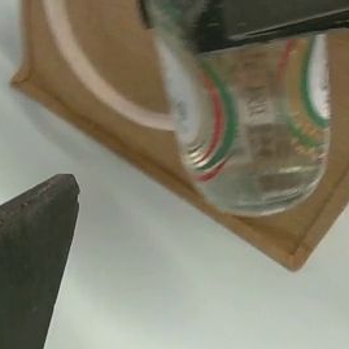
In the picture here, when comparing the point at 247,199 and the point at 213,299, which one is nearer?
the point at 247,199

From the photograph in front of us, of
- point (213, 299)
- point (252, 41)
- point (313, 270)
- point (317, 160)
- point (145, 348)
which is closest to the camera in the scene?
point (252, 41)

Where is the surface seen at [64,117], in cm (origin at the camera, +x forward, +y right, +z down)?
(50.5, -10.7, -5.7)

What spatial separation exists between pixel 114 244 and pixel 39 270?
311 millimetres

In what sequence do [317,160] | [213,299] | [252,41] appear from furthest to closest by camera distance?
[213,299]
[317,160]
[252,41]

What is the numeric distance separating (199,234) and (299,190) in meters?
0.261

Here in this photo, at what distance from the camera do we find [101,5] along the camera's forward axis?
35.3 cm

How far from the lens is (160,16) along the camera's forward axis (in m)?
0.178

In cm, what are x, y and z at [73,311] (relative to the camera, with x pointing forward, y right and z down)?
(39.9, -7.4, 10.2)

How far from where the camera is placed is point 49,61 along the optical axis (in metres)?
0.477

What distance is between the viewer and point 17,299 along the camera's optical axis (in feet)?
0.382

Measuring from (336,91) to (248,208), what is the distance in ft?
0.482

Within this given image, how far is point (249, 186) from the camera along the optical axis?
199mm

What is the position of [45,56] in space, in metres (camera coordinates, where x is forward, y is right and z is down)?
(0.478, -0.119, -0.110)

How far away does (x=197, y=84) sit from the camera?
0.586 feet

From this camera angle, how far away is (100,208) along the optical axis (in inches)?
17.90

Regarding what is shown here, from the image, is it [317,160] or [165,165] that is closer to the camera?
[317,160]

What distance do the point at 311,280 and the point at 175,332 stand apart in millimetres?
131

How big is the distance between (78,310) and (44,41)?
23.6 cm

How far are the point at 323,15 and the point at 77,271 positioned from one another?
0.316 meters

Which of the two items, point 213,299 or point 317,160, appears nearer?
point 317,160

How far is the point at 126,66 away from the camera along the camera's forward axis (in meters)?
0.379

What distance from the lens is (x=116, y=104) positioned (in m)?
0.385
